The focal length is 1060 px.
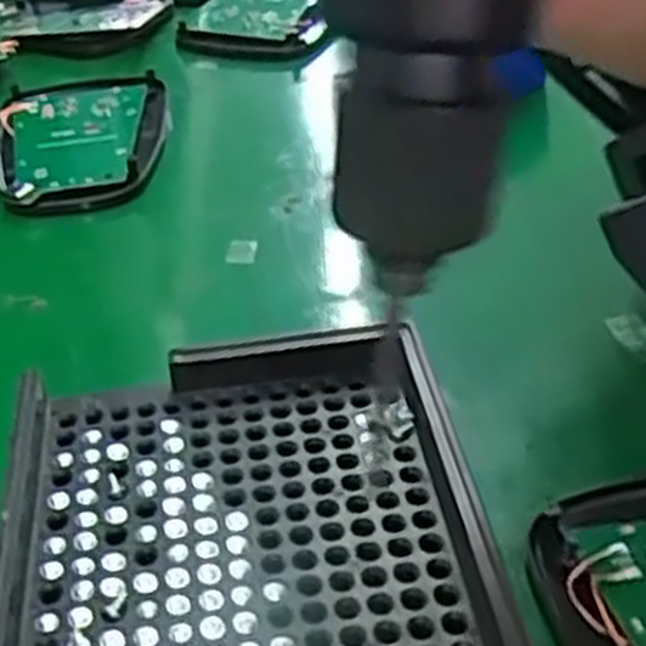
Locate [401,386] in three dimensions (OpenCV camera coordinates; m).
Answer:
(0.017, 0.014, 0.243)

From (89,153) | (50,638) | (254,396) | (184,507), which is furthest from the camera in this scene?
(89,153)

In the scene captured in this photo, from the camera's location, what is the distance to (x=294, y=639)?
0.626 feet

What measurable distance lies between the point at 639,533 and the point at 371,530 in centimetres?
5.2

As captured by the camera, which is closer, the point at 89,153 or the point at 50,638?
the point at 50,638

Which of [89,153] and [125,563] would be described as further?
[89,153]

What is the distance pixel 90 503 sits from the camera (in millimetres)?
220

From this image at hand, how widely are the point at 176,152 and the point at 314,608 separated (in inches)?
10.42

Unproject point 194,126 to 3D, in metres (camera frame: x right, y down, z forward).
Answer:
(-0.052, -0.080, 0.425)

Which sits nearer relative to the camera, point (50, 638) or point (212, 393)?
point (50, 638)

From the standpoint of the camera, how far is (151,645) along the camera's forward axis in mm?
192

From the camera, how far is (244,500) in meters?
0.218

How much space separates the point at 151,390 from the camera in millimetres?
244

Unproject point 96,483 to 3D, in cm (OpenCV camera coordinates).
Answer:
(-4.7, 3.3, 22.3)

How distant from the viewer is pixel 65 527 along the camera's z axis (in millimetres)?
214

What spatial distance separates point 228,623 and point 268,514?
26mm

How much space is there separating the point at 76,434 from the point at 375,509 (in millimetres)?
69

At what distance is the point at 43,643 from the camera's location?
193mm

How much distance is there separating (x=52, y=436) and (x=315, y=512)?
64 mm

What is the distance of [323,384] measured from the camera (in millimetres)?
244

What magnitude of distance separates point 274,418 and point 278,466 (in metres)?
0.014

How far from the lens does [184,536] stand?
0.211 meters

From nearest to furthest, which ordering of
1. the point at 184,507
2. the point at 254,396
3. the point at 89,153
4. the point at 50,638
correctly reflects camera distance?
1. the point at 50,638
2. the point at 184,507
3. the point at 254,396
4. the point at 89,153
